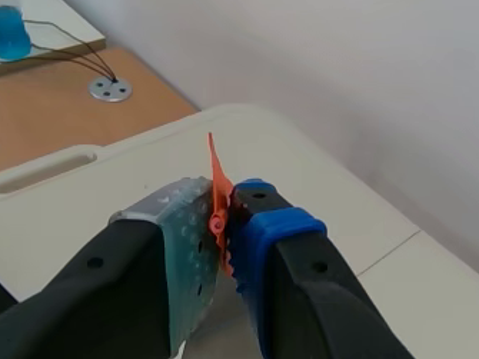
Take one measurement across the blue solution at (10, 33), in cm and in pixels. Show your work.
Actual size ≈ 9.2 cm
Edges: (10, 6), (10, 59)
Size in pixels = 59 − 6 = 53 px
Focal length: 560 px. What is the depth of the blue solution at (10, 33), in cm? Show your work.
Depth = focal length × actual size / size in pixels = 560 × 9.2 / 53 = 97.2 cm
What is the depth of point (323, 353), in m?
0.07
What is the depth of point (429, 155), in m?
0.71
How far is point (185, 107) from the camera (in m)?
1.01
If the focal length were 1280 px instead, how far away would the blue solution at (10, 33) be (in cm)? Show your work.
Depth = focal length × actual size / size in pixels = 1280 × 9.2 / 53 = 222.2 cm
